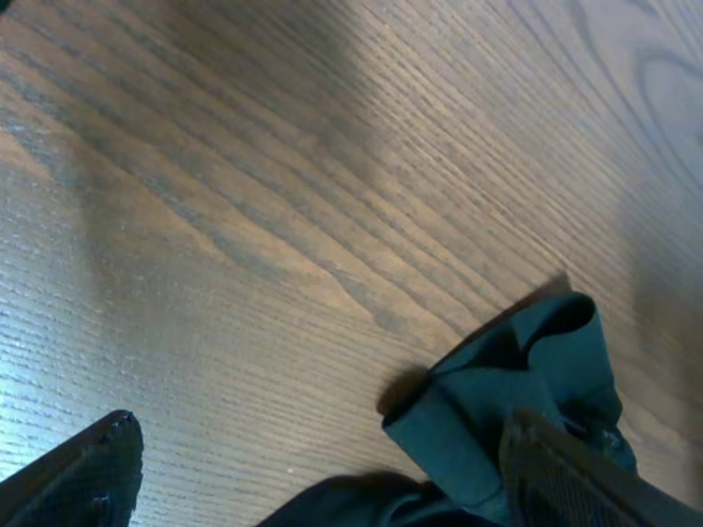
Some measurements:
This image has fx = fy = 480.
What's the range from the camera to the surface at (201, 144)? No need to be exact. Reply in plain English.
Somewhere near 20 centimeters.
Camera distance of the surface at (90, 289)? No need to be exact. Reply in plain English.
Approximately 18 centimeters.
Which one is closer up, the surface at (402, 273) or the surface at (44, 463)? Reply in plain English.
Closer: the surface at (44, 463)
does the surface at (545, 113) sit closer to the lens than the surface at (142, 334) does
No
